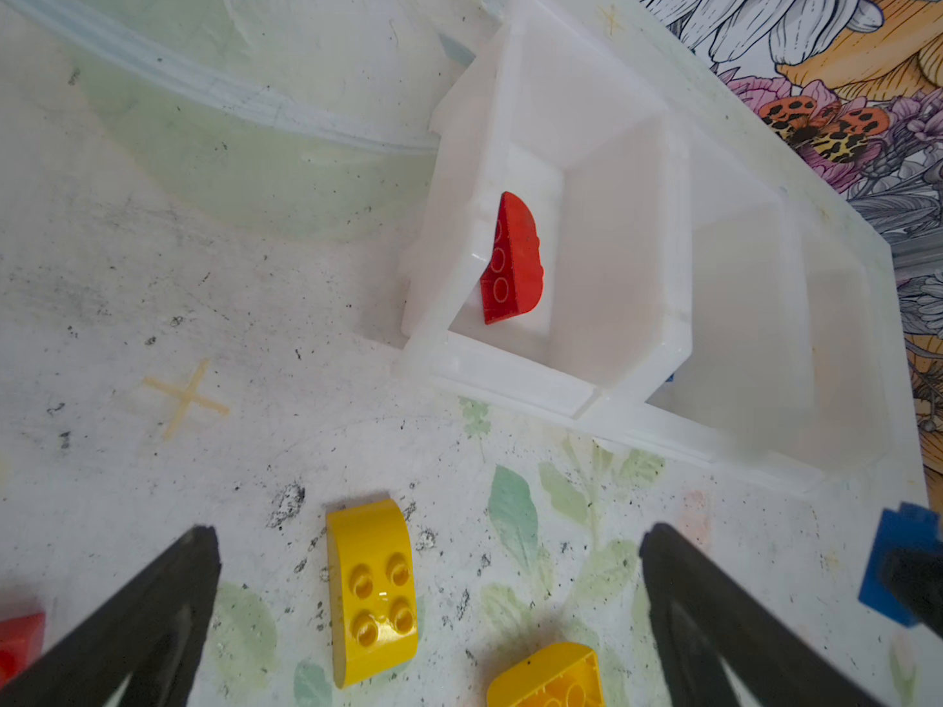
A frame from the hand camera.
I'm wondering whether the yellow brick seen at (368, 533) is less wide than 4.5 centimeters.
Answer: Yes.
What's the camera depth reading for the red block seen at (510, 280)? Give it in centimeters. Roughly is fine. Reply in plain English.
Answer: From where the picture was taken, the red block seen at (510, 280) is about 24 centimeters away.
